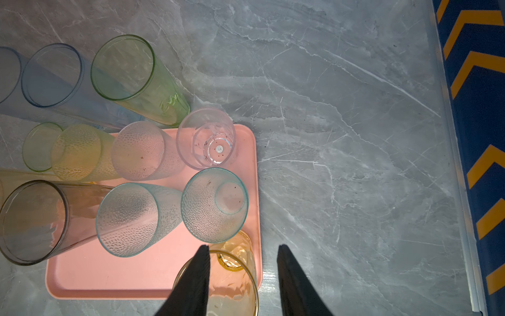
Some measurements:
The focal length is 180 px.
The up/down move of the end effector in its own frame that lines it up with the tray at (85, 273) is 232 millimetres down.
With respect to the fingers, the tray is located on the left.
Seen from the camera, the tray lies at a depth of 316 millimetres.
